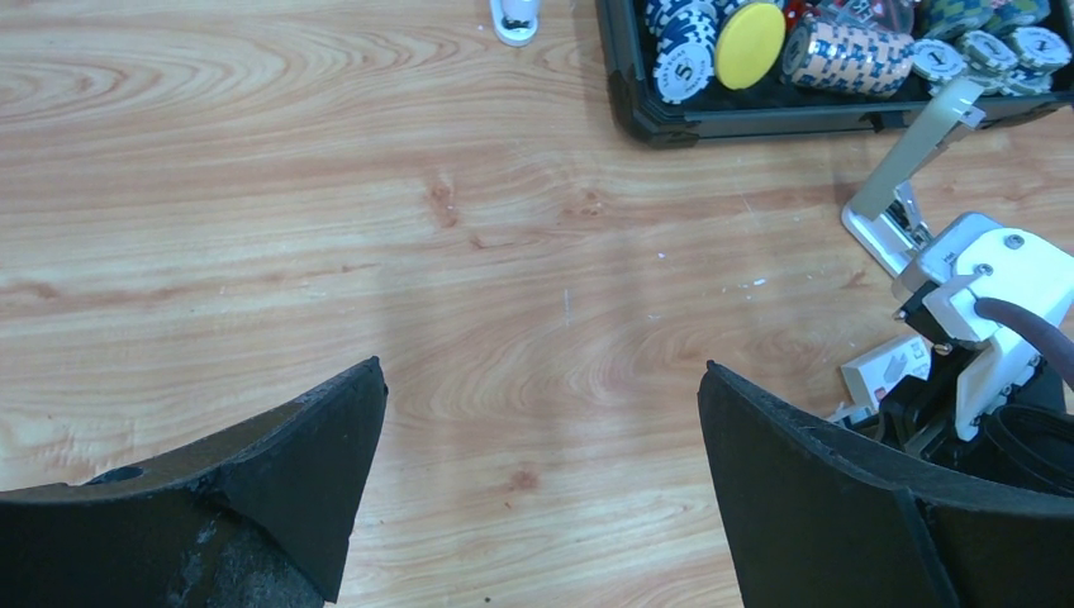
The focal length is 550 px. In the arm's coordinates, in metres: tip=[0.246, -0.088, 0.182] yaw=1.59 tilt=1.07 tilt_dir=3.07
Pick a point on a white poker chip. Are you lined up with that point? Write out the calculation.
White poker chip: at (937, 60)
Going straight down, the gripper lands at: (490, 388)
Offset right in the picture ≈ 0.292 m
Offset up in the picture ≈ 0.224 m
Picture right, in the arm's axes = (cos(yaw), sin(yaw)) = (cos(1.59), sin(1.59)) = (-0.019, 1.000)
Picture up, in the arm's axes = (-sin(yaw), cos(yaw)) = (-1.000, -0.019)
Move = offset right · picture right + offset up · picture up = 0.292 · (-0.019, 1.000) + 0.224 · (-1.000, -0.019) = (-0.230, 0.288) m
Target = tip + move = (0.246, -0.088) + (-0.230, 0.288) = (0.016, 0.200) m
Distance to move = √((-0.230)² + 0.288²) = 0.369 m
Lined up (within 0.02 m)? 0.369 ≥ 0.02, so no
